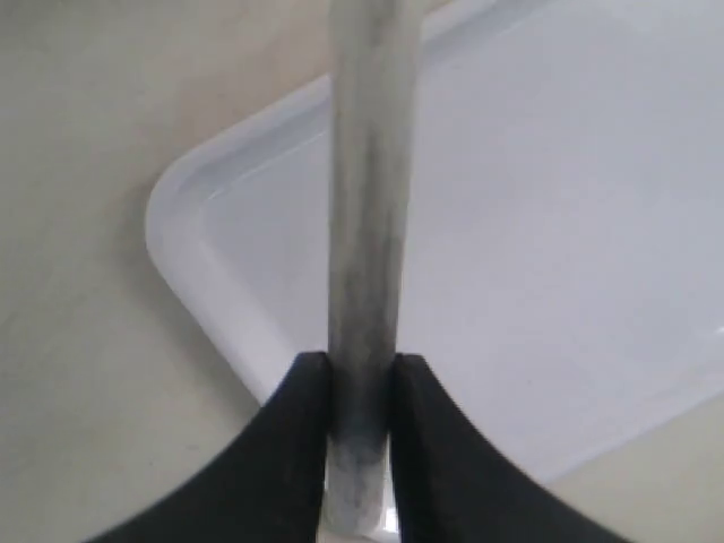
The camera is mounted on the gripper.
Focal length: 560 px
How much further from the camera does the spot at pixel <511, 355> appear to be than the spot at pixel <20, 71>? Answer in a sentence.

How much farther the spot at pixel <511, 355> is than the spot at pixel <20, 71> from the camera: 5.6 cm.

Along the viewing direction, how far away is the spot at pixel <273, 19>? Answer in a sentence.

From where the picture was taken, the spot at pixel <273, 19> is about 17.4 cm away.

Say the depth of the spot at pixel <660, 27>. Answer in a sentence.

Measured from the camera, the spot at pixel <660, 27> is 19.1 cm away.

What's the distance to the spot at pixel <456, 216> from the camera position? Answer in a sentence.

The distance from the camera to the spot at pixel <456, 216> comes out to 20.3 cm.

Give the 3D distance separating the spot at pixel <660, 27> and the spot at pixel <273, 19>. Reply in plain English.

Straight-line distance, the spot at pixel <660, 27> to the spot at pixel <273, 19>: 13.0 cm.

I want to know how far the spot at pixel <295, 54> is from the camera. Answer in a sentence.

Along the camera's viewing axis, the spot at pixel <295, 54> is 17.8 cm out.

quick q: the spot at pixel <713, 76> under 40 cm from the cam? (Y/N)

Y

